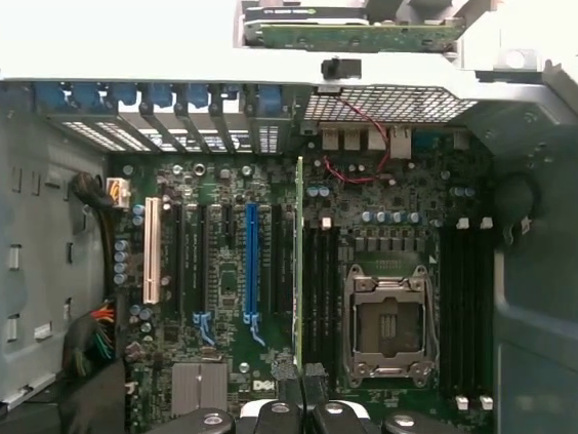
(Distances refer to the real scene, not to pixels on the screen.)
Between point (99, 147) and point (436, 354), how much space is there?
1.060 ft

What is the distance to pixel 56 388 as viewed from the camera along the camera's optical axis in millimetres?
238

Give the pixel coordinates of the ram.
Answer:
(298, 250)

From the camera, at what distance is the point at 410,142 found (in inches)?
13.54

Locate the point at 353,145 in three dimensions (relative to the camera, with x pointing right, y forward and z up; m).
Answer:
(0.053, 0.335, 0.059)

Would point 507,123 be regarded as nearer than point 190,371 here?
Yes

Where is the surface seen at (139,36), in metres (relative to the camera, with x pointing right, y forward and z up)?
(-0.134, 0.361, 0.163)

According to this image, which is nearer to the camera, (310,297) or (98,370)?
(98,370)

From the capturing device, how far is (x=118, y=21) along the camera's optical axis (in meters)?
0.361

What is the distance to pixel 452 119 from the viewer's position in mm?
310

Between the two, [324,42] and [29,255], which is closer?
[29,255]

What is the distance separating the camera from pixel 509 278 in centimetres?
33.5

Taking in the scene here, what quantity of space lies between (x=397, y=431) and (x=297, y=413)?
24mm

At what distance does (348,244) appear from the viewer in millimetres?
346

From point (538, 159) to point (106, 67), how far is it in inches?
11.28

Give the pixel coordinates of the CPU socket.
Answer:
(388,319)

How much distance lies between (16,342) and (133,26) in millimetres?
282

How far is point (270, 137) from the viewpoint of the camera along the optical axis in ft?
0.932

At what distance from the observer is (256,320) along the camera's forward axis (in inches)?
12.94
